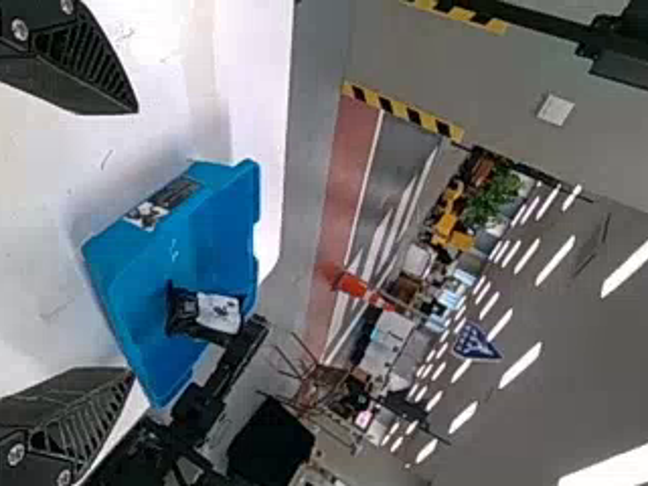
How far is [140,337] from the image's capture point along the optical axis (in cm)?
55.5

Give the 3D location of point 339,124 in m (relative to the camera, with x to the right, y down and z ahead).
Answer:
(0.100, -0.830, 3.077)

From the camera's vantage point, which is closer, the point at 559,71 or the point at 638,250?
the point at 559,71

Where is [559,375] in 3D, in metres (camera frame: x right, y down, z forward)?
(2.437, 1.380, 4.699)

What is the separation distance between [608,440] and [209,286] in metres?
3.751

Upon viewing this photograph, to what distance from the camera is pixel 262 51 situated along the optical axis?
0.553 m

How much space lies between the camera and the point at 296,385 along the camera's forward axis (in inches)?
213.31

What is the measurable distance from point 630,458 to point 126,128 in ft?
12.211

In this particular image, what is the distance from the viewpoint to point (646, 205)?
7.549 ft

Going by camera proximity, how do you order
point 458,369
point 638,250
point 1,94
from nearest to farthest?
point 1,94 → point 638,250 → point 458,369

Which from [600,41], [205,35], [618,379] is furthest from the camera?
[618,379]

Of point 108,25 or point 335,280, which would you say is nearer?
point 108,25

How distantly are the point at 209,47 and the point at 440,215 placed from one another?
9857 millimetres

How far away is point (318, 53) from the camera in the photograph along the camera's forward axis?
2.322m

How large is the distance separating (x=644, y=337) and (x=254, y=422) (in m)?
3.628

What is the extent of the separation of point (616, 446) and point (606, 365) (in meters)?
0.912

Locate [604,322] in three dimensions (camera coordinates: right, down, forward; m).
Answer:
(2.731, 0.784, 4.450)

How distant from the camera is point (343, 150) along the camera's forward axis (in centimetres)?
338.9

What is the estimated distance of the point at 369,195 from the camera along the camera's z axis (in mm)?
4736

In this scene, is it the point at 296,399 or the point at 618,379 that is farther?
the point at 296,399

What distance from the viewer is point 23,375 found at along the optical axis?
1.417 ft

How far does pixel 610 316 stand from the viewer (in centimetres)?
440.2

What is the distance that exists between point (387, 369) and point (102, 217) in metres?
8.495
